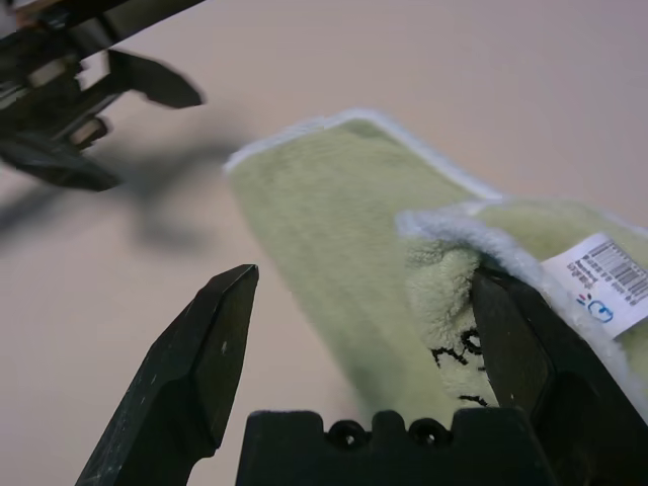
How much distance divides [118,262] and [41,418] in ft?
0.319

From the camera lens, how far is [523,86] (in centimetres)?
26.7

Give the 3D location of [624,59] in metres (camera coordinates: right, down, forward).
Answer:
(0.198, -0.120, 0.256)

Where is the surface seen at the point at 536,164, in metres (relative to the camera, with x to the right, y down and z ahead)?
(0.124, -0.045, 0.227)

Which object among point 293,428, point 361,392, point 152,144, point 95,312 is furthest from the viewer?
point 152,144

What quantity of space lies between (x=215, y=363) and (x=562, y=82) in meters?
0.284

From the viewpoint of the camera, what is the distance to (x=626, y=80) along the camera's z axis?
245 mm

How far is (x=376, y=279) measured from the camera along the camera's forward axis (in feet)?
0.651

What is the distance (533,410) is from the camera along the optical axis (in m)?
0.082

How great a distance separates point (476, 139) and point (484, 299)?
0.168m

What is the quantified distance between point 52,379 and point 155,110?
248 mm

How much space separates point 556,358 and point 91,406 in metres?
0.212

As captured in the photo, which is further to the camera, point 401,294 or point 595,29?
point 595,29

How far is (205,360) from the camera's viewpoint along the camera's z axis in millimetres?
82

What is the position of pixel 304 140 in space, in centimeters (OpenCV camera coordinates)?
(-1.0, -7.2, 27.8)

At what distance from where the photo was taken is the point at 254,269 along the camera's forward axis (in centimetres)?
11.8

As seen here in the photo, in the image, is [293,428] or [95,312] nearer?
[293,428]

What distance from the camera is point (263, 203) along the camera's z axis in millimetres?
254

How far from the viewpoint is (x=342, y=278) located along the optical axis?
8.05 inches

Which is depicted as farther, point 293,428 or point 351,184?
point 351,184

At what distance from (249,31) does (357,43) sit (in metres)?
0.130

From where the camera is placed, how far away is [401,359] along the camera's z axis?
0.588 ft

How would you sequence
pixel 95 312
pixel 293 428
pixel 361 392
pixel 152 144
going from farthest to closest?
pixel 152 144 → pixel 95 312 → pixel 361 392 → pixel 293 428
